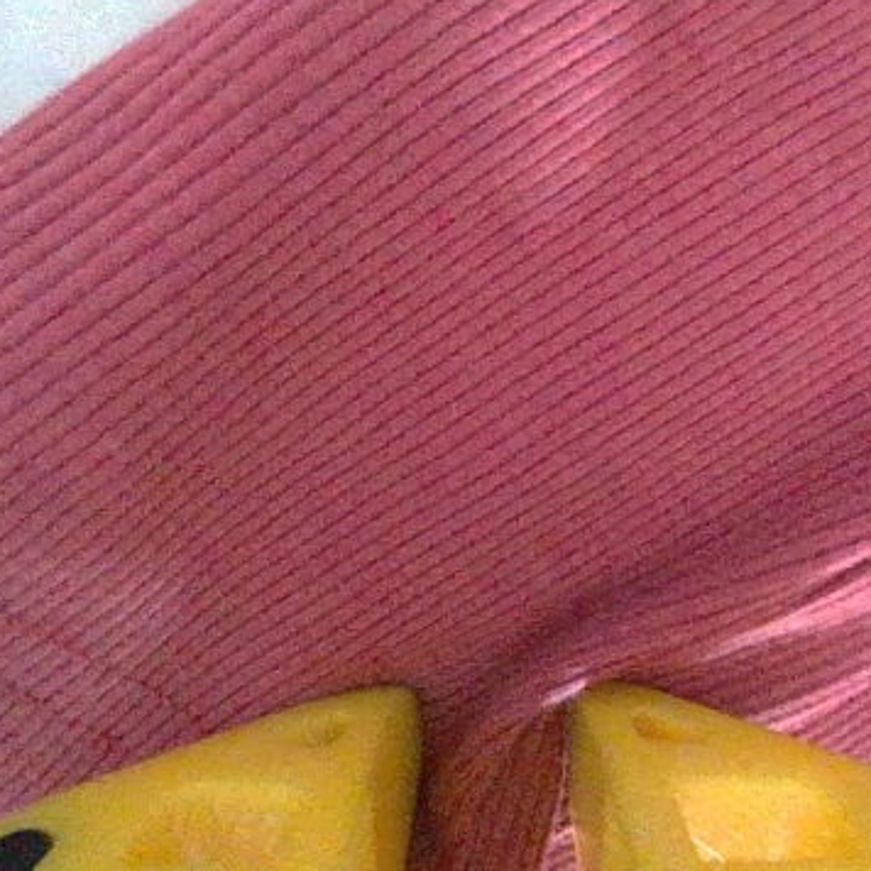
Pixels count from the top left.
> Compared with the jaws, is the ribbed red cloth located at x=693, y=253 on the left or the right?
right
